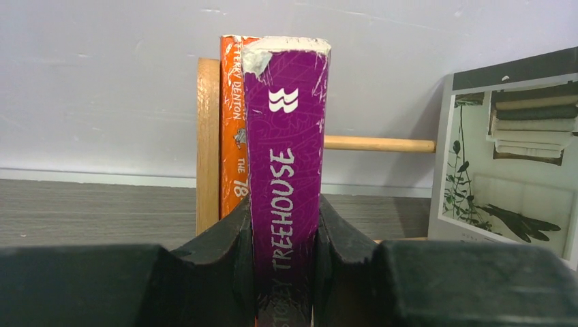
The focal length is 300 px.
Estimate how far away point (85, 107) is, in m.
0.311
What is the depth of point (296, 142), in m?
0.084
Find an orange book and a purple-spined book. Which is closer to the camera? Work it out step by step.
Orange book: pixel (234, 134), depth ≈ 14.9 cm
Purple-spined book: pixel (285, 60), depth ≈ 7.5 cm
Comparison: 7.5 < 14.9
Closer: purple-spined book
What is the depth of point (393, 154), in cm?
42.3
